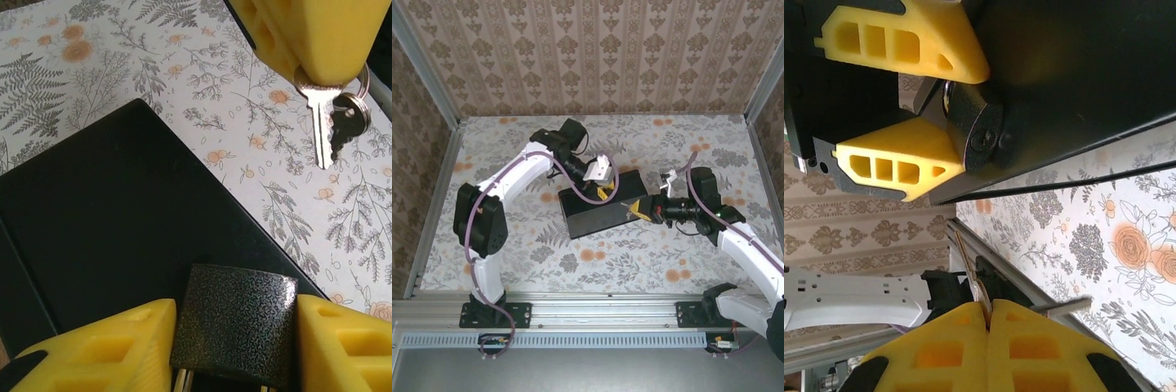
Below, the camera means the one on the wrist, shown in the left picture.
how far forward must the claw go to be level with the key at pixel x=320, y=130
[millimetres] Number only.
24

Quick one: lateral offset from the jaws to the key at pixel x=320, y=130, in millimetres?
right 26

Find the distance between the padlock at pixel x=233, y=335 and the camera. [millimetres] Number only.
80

